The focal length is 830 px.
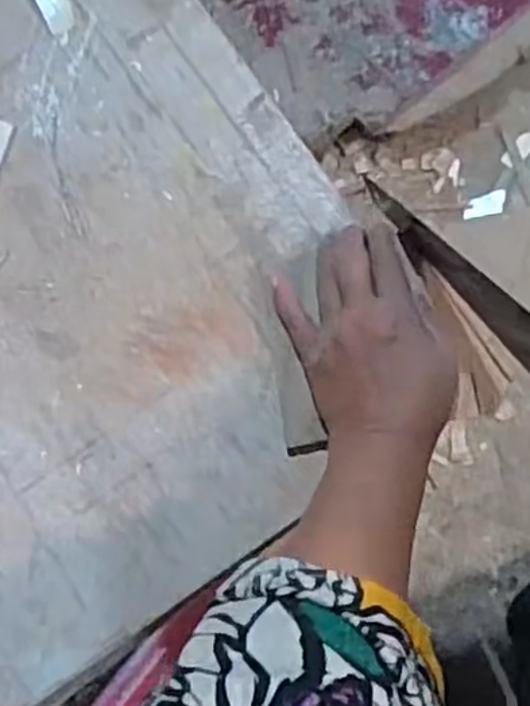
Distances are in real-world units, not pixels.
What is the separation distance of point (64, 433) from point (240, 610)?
222mm

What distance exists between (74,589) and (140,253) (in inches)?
8.72

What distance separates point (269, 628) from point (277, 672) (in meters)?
0.029

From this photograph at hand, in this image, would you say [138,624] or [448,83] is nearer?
[138,624]

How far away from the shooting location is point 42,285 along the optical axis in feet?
1.849

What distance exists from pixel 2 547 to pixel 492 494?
0.810 m

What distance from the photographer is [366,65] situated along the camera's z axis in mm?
1178

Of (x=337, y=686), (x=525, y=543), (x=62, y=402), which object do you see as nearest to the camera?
(x=337, y=686)

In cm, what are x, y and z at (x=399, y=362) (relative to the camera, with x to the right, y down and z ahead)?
(7.7, 0.6, 47.0)

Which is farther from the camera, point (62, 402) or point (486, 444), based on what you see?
point (486, 444)

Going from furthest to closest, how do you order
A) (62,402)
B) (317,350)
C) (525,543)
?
(525,543) → (62,402) → (317,350)

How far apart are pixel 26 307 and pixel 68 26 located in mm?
206

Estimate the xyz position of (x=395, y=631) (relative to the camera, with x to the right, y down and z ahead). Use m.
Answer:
(0.059, 0.125, 0.366)

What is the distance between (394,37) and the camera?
46.19 inches

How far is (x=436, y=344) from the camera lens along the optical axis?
48.1 centimetres

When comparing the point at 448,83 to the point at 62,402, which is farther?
the point at 448,83

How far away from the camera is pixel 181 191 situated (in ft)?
1.846

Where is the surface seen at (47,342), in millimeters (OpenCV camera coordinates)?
(-144, -7, 556)

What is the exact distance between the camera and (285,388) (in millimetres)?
527

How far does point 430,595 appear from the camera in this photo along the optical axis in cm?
115.4

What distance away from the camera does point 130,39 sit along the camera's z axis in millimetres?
589

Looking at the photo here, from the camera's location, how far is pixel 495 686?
1.122 metres

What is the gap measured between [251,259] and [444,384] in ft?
0.511
